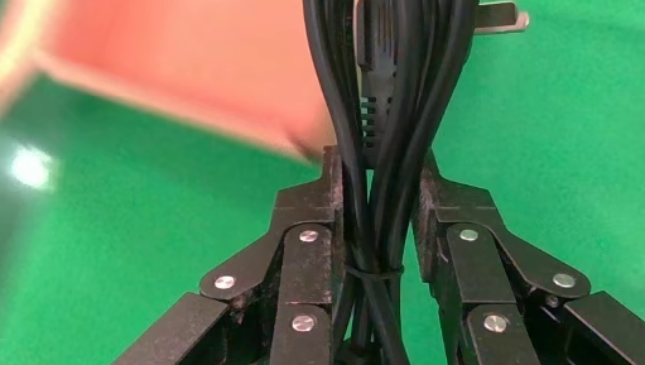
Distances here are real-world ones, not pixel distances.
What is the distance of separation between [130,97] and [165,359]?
19.7 cm

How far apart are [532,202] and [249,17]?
7.20 inches

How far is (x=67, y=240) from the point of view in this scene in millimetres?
352

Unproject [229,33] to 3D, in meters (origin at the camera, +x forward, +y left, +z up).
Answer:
(0.314, 0.053, 0.086)

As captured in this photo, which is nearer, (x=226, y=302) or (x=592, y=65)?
(x=226, y=302)

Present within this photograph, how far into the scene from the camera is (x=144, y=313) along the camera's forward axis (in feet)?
1.062

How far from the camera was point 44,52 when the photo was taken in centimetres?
29.1

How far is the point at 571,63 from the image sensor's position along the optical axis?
0.845ft

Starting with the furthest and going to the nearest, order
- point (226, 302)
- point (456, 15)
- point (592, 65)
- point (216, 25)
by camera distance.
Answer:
1. point (216, 25)
2. point (592, 65)
3. point (456, 15)
4. point (226, 302)

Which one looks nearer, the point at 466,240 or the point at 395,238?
the point at 466,240

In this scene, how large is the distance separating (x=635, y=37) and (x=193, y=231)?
0.249 metres

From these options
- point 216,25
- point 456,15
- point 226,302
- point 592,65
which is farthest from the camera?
point 216,25

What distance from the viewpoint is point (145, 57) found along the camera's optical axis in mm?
335

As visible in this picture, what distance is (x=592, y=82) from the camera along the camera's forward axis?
0.254m

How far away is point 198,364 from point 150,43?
28.0cm

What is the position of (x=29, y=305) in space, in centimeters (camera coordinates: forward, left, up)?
(35.9, 18.6, -7.8)

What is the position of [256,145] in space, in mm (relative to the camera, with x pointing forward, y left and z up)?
(306, 36, 20)

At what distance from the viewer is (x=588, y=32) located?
256mm

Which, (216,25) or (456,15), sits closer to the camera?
(456,15)

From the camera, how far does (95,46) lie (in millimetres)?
319

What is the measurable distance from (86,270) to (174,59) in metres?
0.140

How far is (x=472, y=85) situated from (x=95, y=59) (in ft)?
0.703

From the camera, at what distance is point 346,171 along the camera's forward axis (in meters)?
0.146
